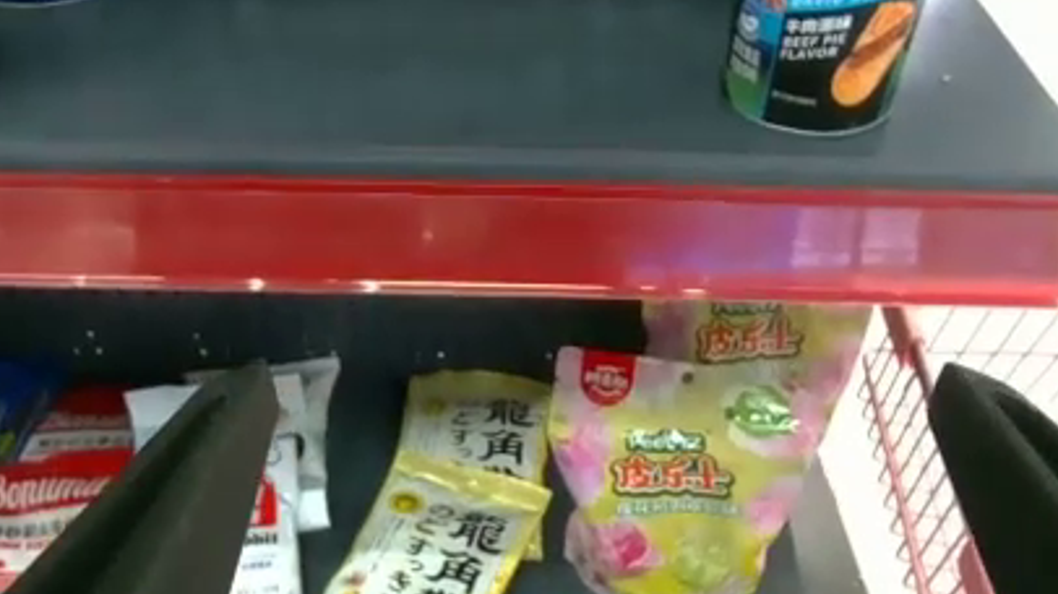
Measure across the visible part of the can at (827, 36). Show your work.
Real size ≈ 5.8 cm
Edges: (736, 23), (904, 47)
Size in pixels = √((904 − 736)² + (47 − 23)²) = 170 px
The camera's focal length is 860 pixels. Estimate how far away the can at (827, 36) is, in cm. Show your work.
Distance = focal length × real size ÷ size in pixels = 860 × 5.8 ÷ 170 = 29.3 cm
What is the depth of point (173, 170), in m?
0.30
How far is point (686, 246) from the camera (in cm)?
30.8
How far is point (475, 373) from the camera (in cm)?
78.2
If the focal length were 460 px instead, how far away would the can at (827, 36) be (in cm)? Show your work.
Distance = focal length × real size ÷ size in pixels = 460 × 5.8 ÷ 170 = 15.7 cm
